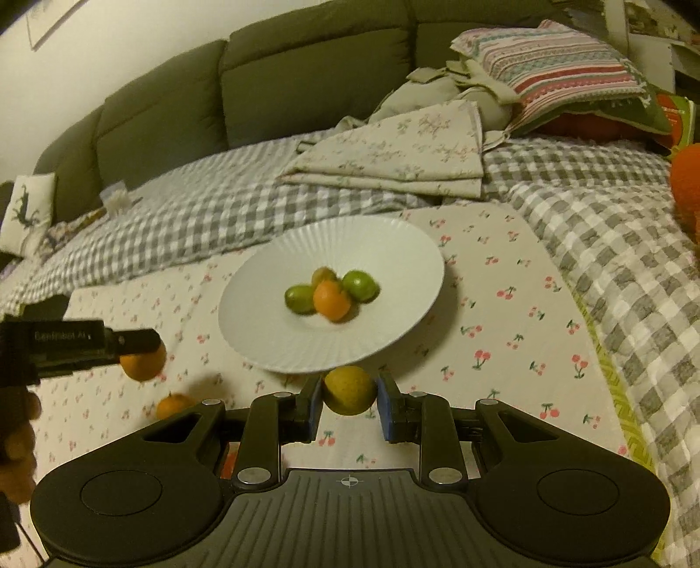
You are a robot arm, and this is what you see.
the point at (465, 369) to the point at (358, 377) depth separation:
0.103 m
the point at (520, 257) z distance from camera:
0.277 m
the point at (477, 35) compared to the point at (350, 292), nearer:
the point at (350, 292)
